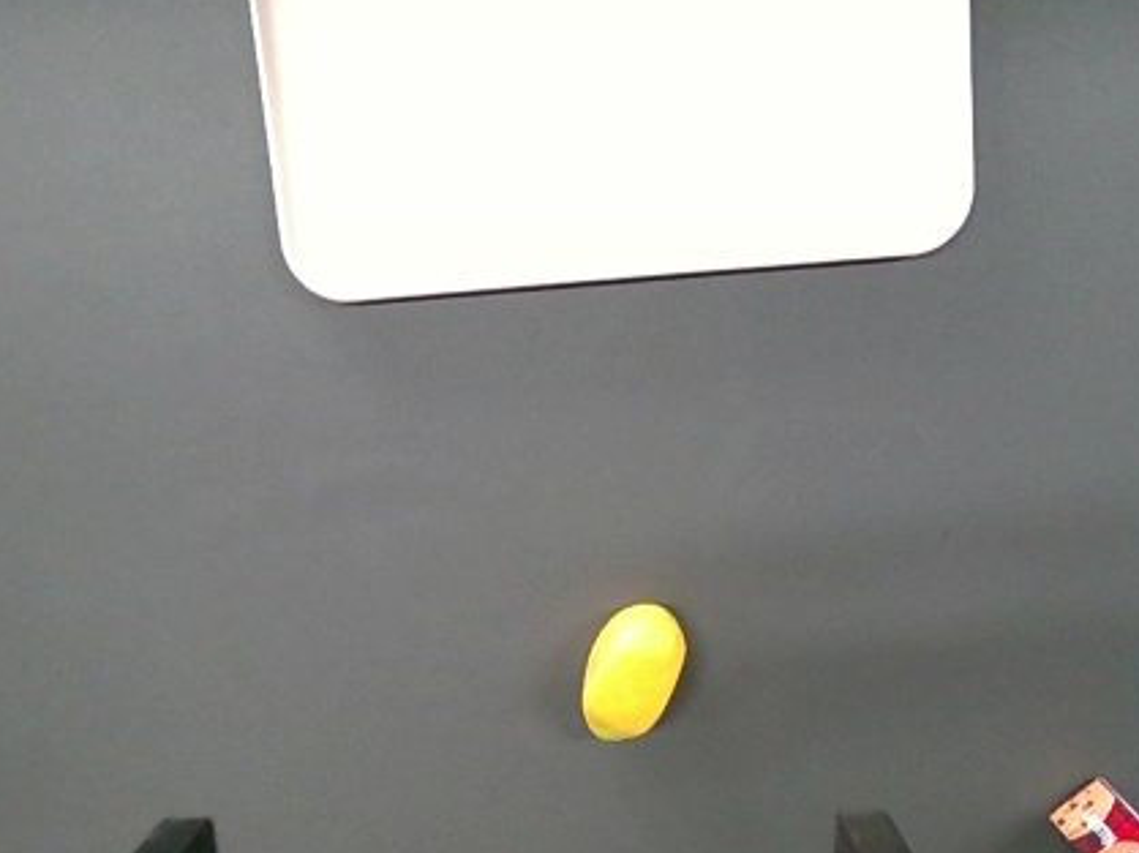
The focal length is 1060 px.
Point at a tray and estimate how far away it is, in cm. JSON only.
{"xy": [614, 44], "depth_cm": 56.3}
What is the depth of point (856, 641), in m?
0.635
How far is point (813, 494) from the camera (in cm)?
61.7
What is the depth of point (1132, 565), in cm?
62.6
